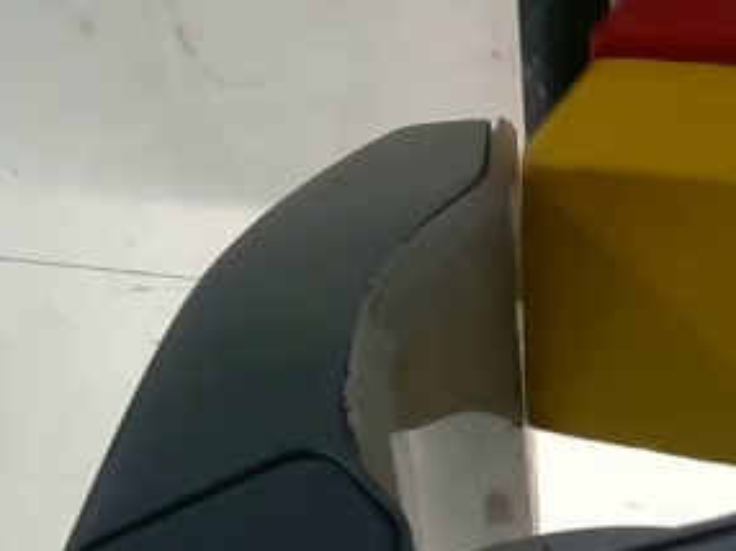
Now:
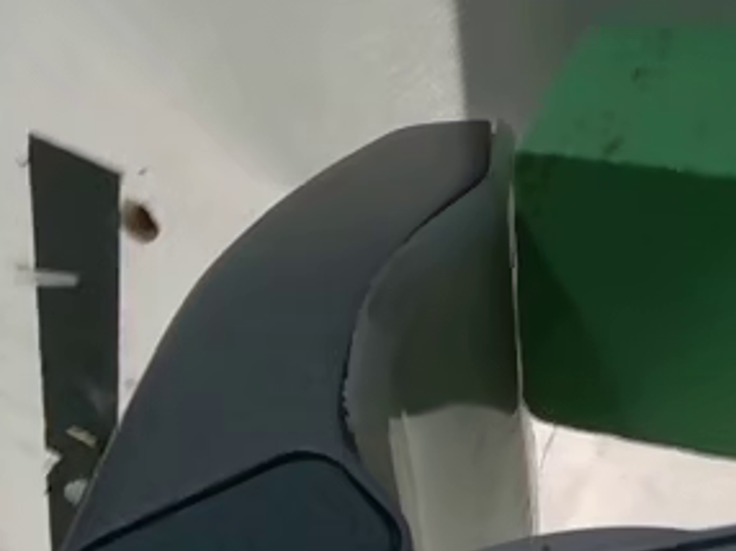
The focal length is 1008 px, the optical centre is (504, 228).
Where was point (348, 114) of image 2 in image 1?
out of view
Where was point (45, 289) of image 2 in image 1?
out of view
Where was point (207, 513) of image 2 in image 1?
on the gripper
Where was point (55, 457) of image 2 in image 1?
out of view
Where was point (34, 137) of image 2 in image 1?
out of view
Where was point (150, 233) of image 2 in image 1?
out of view
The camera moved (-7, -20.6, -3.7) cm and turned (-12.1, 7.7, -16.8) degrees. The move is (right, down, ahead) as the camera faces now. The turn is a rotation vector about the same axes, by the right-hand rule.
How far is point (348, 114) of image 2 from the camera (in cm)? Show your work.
In image 1: out of view, so can't triangulate
Estimated depth ≈ 16.6 cm
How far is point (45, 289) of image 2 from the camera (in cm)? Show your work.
In image 1: out of view, so can't triangulate
Estimated depth ≈ 21.4 cm
